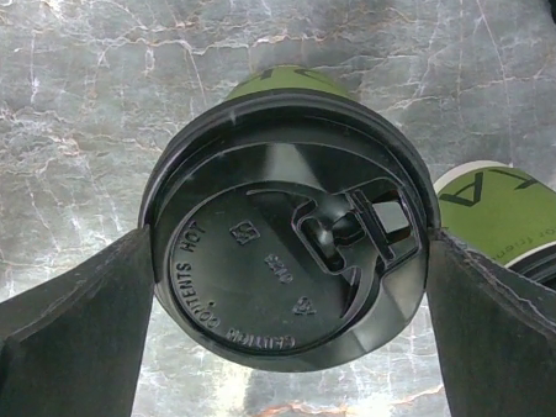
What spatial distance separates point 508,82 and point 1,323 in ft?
0.775

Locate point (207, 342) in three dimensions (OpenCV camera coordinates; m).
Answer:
(-0.020, 0.039, 0.159)

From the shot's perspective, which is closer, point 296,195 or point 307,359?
point 296,195

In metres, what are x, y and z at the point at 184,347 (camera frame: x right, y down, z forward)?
(-0.054, 0.080, 0.317)

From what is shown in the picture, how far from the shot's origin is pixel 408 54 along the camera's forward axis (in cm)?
24.0

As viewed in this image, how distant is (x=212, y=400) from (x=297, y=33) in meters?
0.226

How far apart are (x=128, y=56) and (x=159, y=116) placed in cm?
3.1

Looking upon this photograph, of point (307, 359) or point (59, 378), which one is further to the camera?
point (307, 359)

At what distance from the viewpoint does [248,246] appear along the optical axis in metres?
0.144

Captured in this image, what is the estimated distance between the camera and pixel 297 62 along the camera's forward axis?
241 mm

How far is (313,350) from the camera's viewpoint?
0.158m

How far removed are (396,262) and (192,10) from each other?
0.491 feet

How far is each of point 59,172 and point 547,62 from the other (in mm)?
241

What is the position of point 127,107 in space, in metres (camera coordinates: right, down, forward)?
(-0.070, -0.047, 0.250)

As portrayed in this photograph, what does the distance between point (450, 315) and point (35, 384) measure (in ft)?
0.282

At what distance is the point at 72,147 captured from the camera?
0.258 m

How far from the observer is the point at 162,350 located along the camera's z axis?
318 mm

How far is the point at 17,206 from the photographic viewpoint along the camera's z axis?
10.73 inches

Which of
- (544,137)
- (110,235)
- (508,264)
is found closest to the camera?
(508,264)

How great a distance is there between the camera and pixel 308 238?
142mm

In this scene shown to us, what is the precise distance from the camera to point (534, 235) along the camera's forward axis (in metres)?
0.186

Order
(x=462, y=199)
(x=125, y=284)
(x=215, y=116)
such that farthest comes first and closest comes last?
(x=462, y=199)
(x=215, y=116)
(x=125, y=284)

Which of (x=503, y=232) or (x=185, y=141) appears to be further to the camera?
(x=503, y=232)
